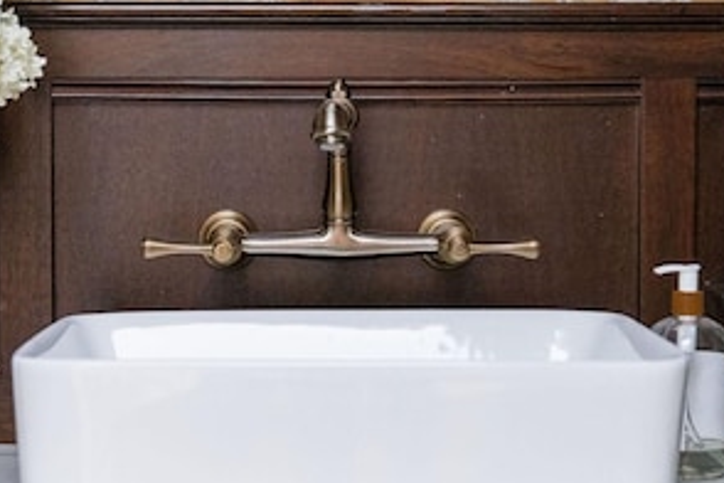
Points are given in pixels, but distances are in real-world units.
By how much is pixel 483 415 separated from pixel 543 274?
1.48 ft

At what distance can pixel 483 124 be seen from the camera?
58.5 inches

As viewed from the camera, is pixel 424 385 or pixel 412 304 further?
pixel 412 304

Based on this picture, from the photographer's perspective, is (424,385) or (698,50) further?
(698,50)

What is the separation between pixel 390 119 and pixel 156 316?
289 mm

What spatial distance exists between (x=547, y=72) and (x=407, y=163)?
16 centimetres

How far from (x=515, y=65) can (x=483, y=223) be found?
0.15m

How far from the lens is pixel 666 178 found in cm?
148

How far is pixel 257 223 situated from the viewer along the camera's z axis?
1.48 m

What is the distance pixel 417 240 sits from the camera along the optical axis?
145cm

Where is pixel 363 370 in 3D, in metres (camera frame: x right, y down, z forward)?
(0.00, 0.09, 1.05)

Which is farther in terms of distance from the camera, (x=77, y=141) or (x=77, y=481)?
(x=77, y=141)

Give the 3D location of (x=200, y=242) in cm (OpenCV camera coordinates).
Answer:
(-15, 0, 148)

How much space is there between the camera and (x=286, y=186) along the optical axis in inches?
58.6

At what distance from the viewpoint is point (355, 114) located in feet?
4.79

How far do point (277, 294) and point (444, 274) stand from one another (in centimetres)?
16

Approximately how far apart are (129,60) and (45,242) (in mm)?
187

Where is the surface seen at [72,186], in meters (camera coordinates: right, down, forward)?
(-0.27, -0.05, 1.47)

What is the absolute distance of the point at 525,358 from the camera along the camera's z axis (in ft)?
4.65

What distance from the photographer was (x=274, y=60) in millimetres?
1470

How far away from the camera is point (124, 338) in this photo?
1388 mm
